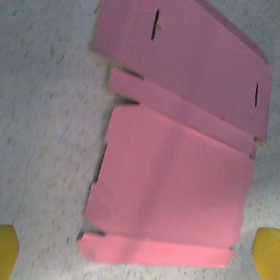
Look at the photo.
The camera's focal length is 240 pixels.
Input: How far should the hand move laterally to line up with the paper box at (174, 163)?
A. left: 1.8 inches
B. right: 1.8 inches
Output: B
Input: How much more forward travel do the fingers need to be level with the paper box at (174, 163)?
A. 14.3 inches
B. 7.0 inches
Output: B
